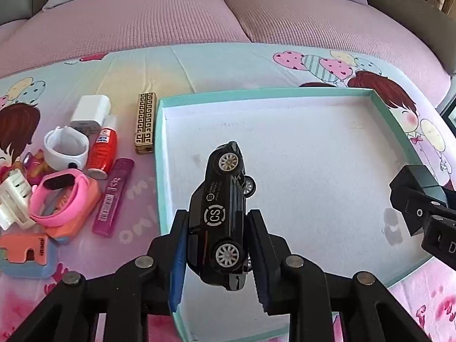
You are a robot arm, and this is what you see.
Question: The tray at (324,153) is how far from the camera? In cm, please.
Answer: 24.8 cm

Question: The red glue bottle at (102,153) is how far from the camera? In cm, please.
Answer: 22.3 cm

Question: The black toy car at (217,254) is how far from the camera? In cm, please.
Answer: 9.0 cm

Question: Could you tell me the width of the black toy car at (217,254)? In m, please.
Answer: 0.025 m

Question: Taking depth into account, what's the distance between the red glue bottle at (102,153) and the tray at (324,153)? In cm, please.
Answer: 23.6 cm

